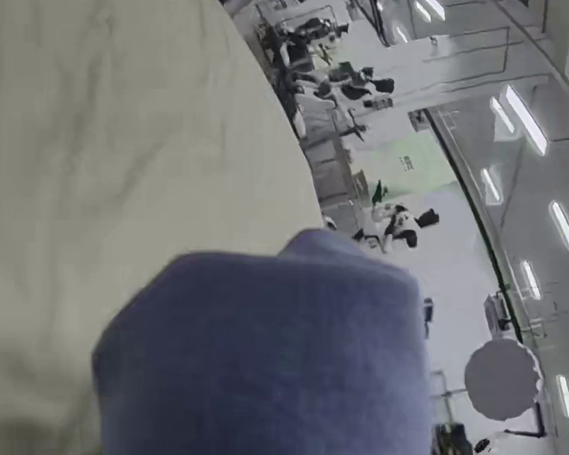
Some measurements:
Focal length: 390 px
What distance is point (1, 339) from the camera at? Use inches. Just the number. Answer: 5.0
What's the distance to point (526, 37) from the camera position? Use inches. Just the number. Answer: 207.6
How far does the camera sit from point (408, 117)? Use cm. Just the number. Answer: 728.7
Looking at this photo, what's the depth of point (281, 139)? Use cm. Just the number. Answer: 92.3
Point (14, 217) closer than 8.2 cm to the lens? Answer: no
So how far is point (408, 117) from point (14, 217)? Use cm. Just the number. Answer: 787.7
